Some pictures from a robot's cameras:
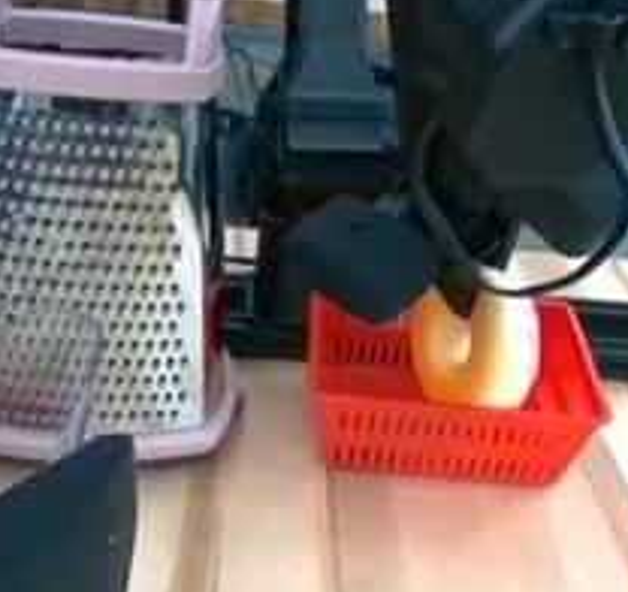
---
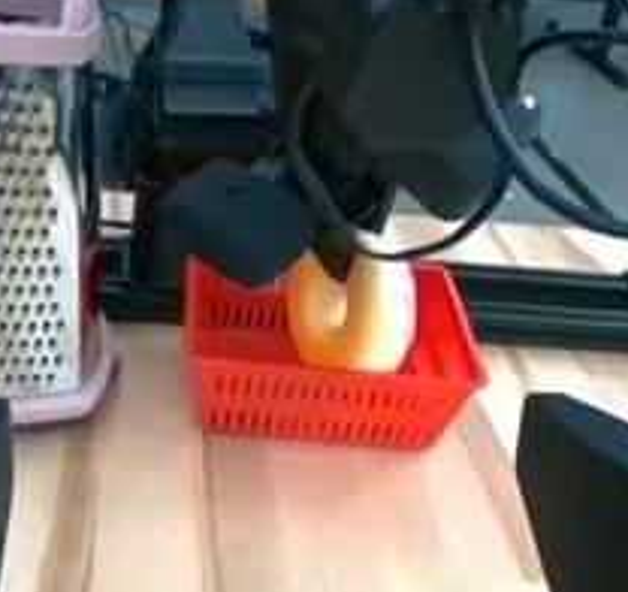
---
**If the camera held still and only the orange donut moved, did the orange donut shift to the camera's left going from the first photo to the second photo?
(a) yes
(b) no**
a

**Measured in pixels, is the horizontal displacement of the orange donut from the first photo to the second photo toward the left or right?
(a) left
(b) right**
a

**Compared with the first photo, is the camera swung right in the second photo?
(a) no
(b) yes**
b

